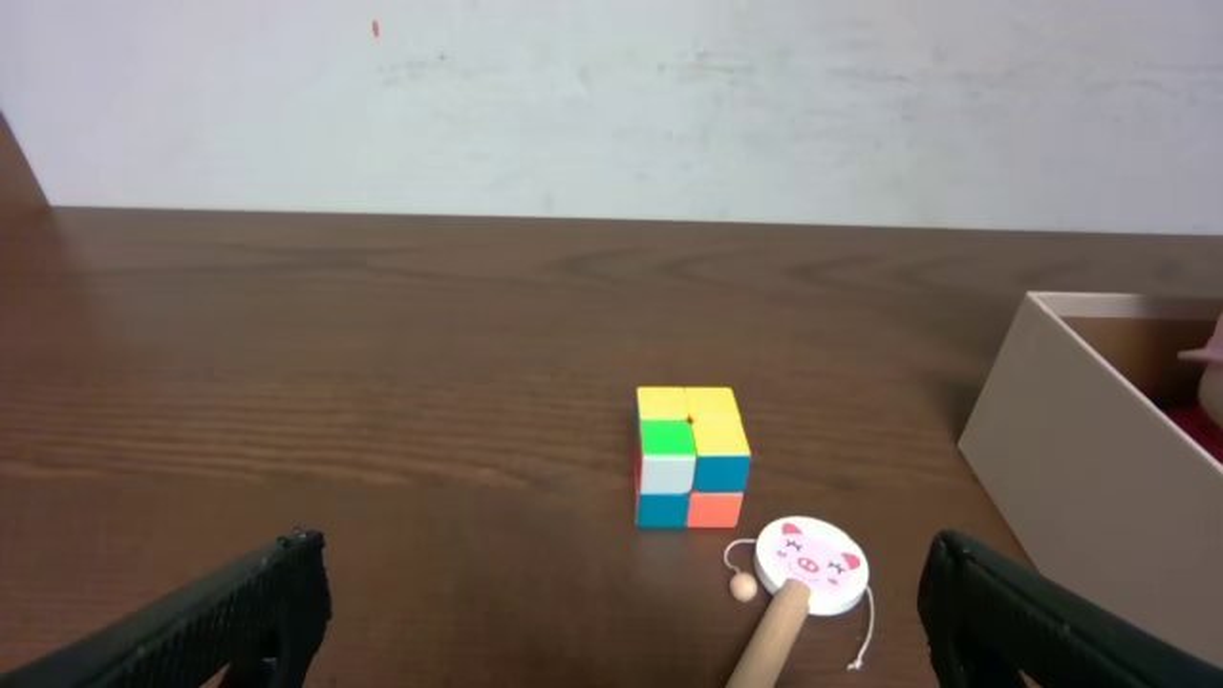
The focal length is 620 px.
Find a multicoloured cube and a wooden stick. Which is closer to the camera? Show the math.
Multicoloured cube: pixel (694, 455), depth ≈ 27.9 cm
Wooden stick: pixel (771, 643), depth ≈ 24.5 cm
Depths: 24.5 < 27.9
Closer: wooden stick
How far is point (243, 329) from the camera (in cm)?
44.2
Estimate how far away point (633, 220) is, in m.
0.620
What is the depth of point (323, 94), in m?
0.554
